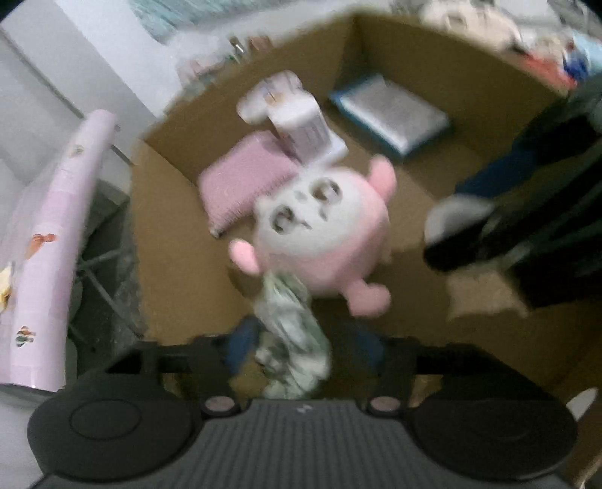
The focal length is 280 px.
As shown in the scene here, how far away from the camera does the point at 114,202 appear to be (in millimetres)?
1072

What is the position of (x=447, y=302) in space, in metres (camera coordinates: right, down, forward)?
(0.101, 0.031, 0.176)

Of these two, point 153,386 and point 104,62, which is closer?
point 153,386

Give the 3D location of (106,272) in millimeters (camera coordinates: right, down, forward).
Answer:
(-807, 59, 958)

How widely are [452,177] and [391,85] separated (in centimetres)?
13.8

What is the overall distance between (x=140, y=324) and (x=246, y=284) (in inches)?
30.46

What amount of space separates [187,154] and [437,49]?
26.5cm

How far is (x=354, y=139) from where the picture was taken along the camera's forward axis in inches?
10.80

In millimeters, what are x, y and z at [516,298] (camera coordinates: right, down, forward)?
(151, 29, 156)

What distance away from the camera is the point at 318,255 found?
0.553 ft

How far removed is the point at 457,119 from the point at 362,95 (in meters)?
0.114

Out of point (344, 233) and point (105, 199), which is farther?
point (105, 199)

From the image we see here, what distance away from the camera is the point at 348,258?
0.559ft

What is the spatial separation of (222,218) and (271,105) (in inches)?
5.04

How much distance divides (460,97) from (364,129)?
11.0cm

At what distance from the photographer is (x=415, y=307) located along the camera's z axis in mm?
184

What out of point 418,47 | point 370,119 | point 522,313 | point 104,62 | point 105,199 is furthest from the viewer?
point 105,199

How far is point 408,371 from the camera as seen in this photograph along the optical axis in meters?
0.071

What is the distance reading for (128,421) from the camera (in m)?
0.047

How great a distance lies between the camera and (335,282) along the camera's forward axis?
0.172 metres

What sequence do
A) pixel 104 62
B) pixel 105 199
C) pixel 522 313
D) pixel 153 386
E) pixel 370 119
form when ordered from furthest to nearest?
pixel 105 199 → pixel 104 62 → pixel 370 119 → pixel 522 313 → pixel 153 386

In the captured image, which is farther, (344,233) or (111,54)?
(111,54)

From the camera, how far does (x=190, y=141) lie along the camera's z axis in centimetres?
25.7
